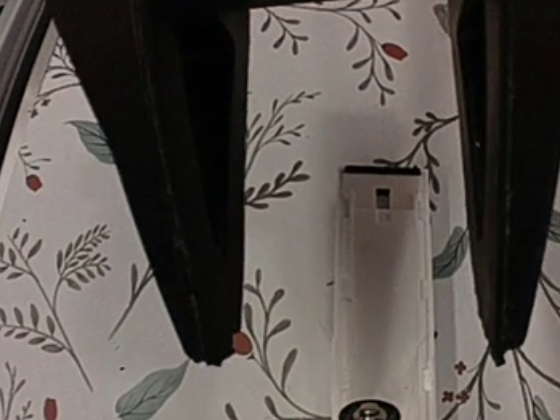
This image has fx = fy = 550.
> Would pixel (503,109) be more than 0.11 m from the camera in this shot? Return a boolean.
False
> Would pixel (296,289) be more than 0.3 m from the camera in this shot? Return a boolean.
False
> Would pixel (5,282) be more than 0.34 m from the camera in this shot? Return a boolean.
False
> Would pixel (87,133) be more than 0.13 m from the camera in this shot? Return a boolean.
True
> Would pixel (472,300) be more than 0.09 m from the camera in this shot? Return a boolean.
True
